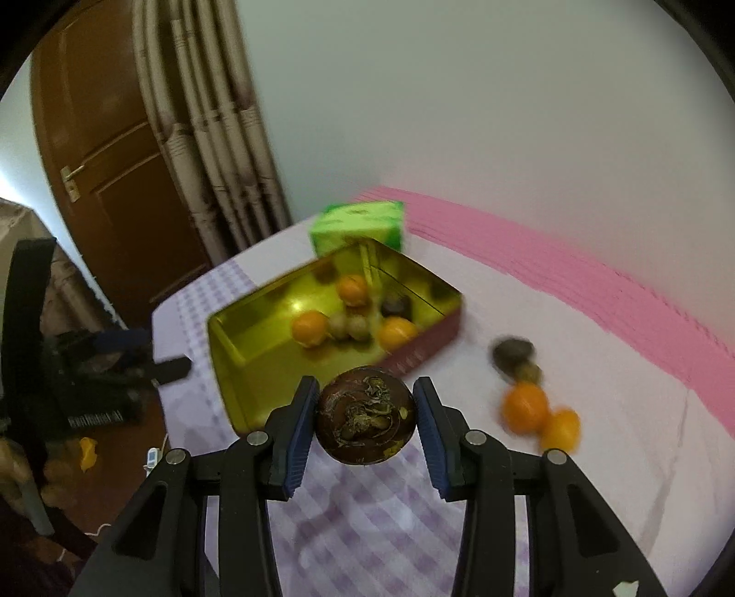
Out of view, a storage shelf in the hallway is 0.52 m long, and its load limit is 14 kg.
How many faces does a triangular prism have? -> Five faces
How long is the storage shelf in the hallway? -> The storage shelf is 0.52 m long.
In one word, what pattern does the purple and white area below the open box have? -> Checkered
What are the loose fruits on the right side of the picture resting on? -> A cloth-covered table
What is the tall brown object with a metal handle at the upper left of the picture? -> A door
What distance separates the round dark-brown fruit near [365, 416] from the camera? Answer in centimetres. Tell me briefly. -> Its depth is about 9.6 cm.
